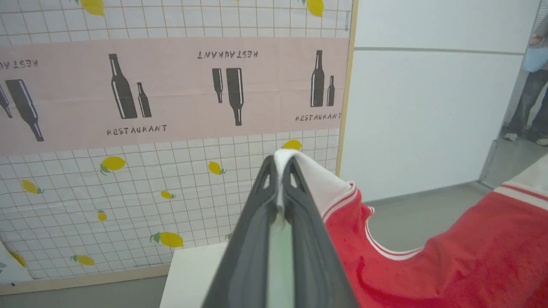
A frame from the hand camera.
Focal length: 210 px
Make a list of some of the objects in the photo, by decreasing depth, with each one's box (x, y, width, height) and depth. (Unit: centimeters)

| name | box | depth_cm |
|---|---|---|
| lemon print cloth | [150, 232, 33, 15] | 79.6 |
| lemon print cloth | [71, 255, 24, 11] | 75.4 |
| lemon print cloth | [283, 139, 19, 11] | 74.1 |
| lemon print cloth | [208, 161, 18, 14] | 71.8 |
| lemon print cloth | [100, 156, 26, 19] | 63.6 |

